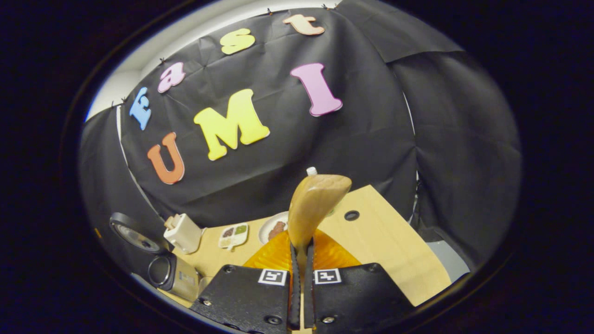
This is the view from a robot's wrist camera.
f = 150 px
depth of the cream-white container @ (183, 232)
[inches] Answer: 19.0in.
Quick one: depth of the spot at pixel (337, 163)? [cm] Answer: 71.7cm.
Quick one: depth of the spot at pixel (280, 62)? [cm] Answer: 55.2cm.
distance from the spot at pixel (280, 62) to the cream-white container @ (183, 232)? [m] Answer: 1.048m.
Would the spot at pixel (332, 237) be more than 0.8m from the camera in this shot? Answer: No.
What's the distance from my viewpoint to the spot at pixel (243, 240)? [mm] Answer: 517mm.
